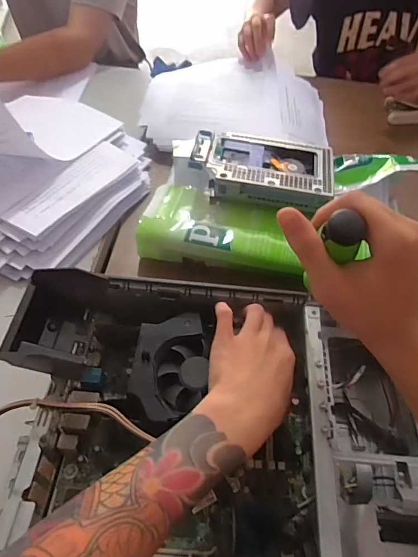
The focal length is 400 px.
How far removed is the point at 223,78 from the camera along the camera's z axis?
783 mm

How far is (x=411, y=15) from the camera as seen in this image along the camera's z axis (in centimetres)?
93.0

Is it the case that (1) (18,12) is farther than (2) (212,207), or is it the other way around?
(1) (18,12)

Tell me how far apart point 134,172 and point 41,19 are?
0.744 meters

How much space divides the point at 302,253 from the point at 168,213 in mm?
296

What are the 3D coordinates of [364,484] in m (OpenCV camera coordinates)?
(0.150, 0.198, 0.374)

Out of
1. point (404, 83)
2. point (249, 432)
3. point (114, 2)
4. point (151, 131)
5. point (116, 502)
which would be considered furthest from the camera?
point (114, 2)

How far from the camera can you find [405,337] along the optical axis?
0.882 feet

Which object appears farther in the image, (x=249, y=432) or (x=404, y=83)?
(x=404, y=83)

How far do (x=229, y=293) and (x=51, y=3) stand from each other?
3.334 ft

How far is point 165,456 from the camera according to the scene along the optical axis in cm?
27.8

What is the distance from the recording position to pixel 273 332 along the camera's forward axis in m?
0.387

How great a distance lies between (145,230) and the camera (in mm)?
522

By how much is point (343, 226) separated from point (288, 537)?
11.30 inches

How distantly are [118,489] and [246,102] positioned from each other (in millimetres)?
666

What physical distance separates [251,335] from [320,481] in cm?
13.2

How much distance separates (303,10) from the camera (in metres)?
1.053

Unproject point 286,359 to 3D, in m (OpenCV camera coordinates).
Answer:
(0.072, 0.075, 0.365)

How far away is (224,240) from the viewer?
1.669 feet

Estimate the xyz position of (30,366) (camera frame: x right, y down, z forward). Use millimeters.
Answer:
(-147, 72, 331)

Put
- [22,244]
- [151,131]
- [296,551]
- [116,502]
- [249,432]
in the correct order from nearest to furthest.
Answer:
[116,502], [249,432], [296,551], [22,244], [151,131]

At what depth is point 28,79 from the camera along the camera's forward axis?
823 mm

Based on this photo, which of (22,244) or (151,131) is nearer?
(22,244)
